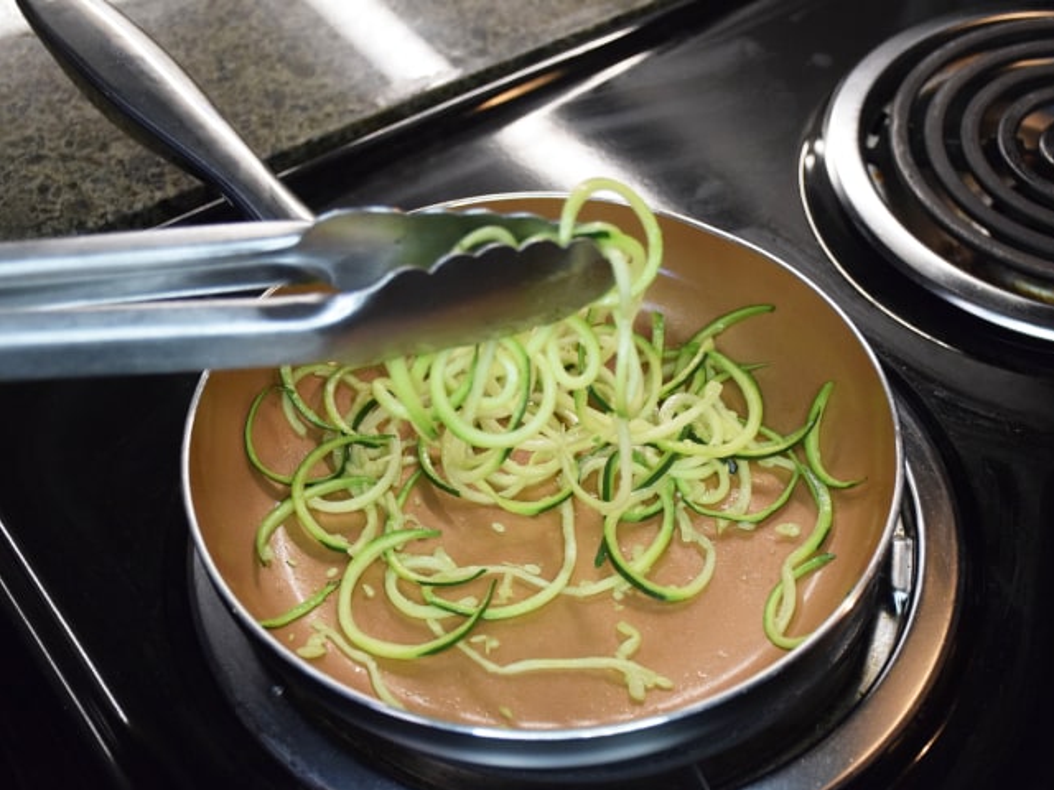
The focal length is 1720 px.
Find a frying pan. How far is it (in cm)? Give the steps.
Position in the image: (672, 634)
Opposite edges: (252, 639), (900, 471)
Size in the image = √((900 − 252)² + (639 − 471)²) = 669 px
Real size ≈ 23.5 cm
Distance from the camera = focal length × real size ÷ size in the image = 1720 × 23.5 ÷ 669 = 60.4 cm
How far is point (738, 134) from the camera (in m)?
0.748
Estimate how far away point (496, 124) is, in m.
0.750
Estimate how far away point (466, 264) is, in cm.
53.5
